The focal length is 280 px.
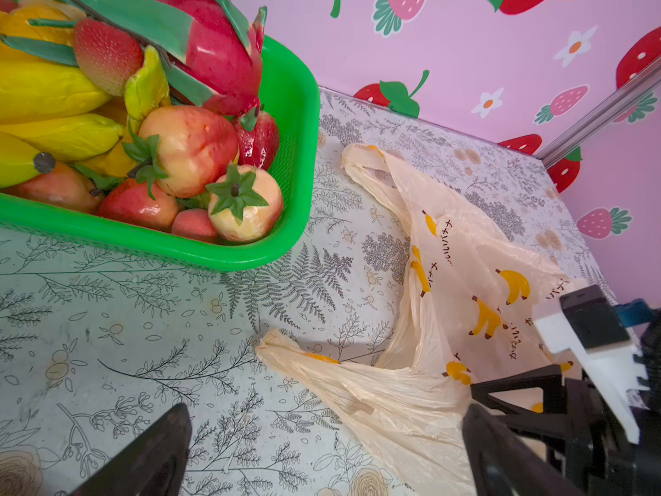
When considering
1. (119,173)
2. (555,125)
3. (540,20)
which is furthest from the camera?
(555,125)

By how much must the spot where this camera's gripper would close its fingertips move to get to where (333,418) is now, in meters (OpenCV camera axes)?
(0.004, 0.097, 0.165)

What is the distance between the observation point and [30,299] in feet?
0.703

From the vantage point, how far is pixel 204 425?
0.717 ft

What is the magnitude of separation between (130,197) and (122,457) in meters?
0.198

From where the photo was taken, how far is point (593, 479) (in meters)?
0.177

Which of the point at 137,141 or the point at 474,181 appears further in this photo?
the point at 474,181

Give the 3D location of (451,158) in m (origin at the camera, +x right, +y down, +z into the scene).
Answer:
(0.236, -0.162, 0.549)

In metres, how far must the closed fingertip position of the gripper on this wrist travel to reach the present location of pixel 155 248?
0.149

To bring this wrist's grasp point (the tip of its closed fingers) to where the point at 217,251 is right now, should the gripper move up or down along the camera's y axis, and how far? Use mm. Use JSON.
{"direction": "up", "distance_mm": 52}

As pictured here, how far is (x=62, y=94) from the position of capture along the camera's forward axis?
19.5cm

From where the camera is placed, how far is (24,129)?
0.643 ft

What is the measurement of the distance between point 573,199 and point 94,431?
37.21 inches

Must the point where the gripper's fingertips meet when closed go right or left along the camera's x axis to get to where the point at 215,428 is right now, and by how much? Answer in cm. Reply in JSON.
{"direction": "left", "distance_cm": 9.3}

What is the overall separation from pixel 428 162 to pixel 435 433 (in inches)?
16.09

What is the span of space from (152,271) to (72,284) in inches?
2.26

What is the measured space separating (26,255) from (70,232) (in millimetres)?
119

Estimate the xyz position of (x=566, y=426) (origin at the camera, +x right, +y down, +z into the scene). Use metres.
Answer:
(0.168, 0.119, 0.193)

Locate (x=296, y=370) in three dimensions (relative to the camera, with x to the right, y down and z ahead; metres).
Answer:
(-0.032, 0.105, 0.249)

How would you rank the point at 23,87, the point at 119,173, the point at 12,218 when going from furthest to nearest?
the point at 119,173, the point at 23,87, the point at 12,218

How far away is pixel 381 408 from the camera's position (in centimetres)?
25.1

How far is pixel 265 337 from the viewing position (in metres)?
0.260

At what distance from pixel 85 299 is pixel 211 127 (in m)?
0.170

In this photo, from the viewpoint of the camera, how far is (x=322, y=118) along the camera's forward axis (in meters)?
0.452

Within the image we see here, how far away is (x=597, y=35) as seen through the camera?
0.512m

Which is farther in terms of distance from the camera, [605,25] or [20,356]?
[605,25]

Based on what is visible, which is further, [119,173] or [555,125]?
[555,125]
